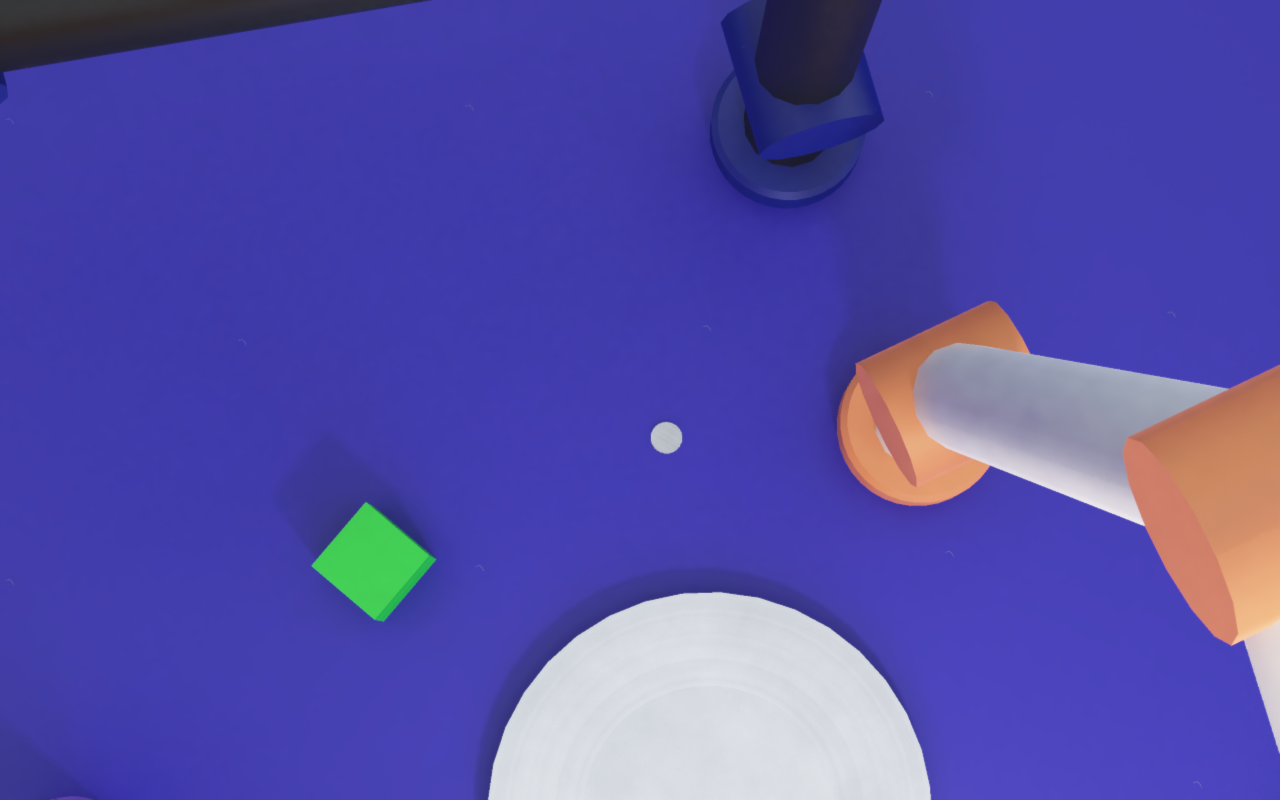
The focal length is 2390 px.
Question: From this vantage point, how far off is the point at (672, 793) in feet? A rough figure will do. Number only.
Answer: 5

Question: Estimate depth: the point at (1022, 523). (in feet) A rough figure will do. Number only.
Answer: 5

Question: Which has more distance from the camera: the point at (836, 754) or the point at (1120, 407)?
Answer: point at (836, 754)

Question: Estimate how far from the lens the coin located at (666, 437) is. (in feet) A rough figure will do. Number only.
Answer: 5

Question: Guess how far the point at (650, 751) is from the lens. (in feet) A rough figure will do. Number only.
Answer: 5

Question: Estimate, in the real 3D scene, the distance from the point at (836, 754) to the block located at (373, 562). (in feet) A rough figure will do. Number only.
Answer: 1

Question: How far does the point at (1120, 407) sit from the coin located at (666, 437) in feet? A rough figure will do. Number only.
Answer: 2

